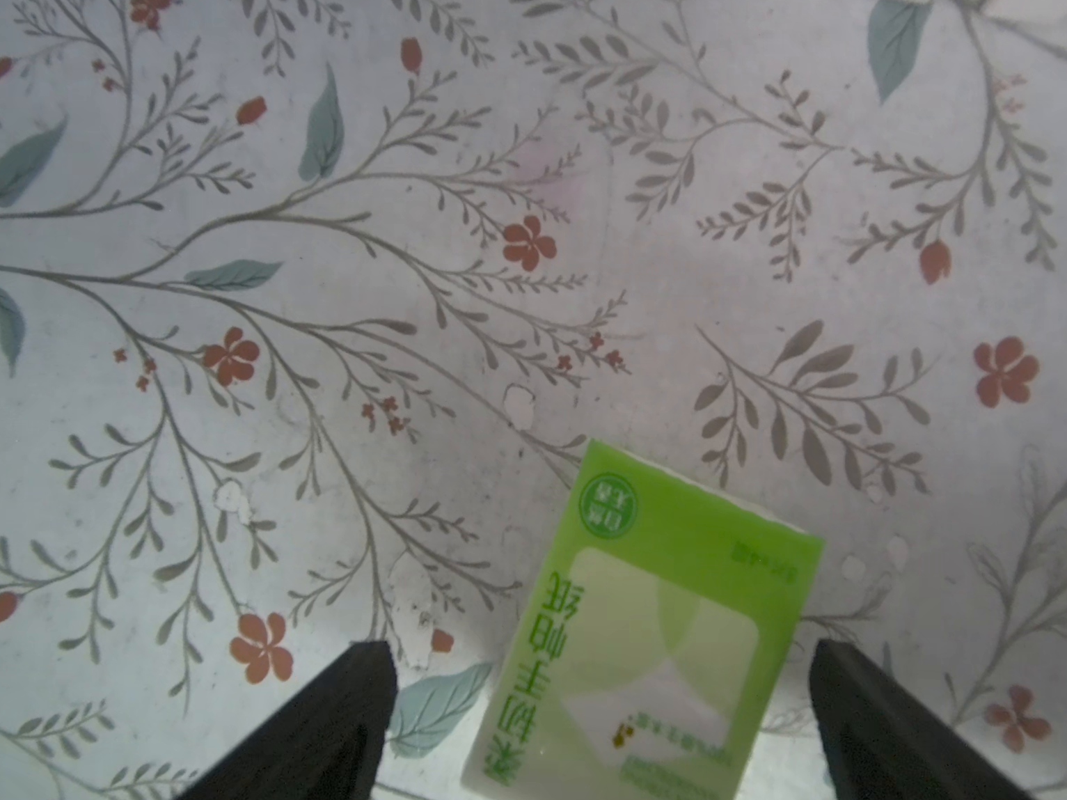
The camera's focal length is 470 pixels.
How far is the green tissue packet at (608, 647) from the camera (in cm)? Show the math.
Actual size ~ 5.3 cm
Edges: (523, 615), (765, 707)
Size in the image = sqrt((765 - 523)**2 + (707 - 615)**2) = 259 px
Distance = focal length * actual size / size in the image = 470 * 5.3 / 259 = 9.6 cm
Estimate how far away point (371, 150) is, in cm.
13.6
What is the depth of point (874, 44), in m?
0.13
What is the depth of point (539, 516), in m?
0.13
